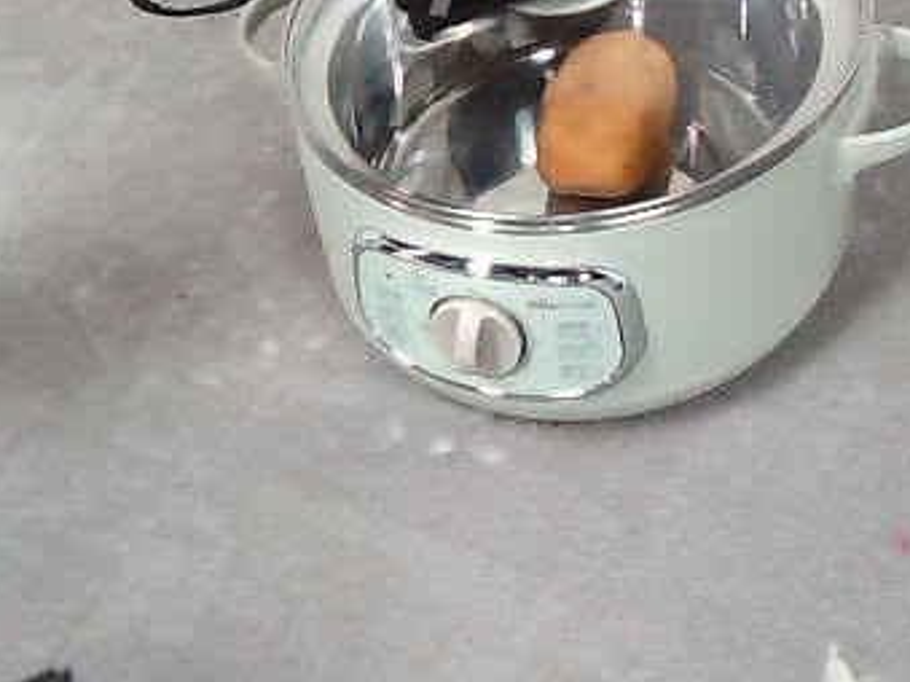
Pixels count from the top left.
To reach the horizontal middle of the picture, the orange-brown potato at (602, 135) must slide left.
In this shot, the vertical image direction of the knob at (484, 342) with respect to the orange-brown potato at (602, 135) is down.
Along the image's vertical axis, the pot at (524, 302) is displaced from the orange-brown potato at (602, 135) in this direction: down.
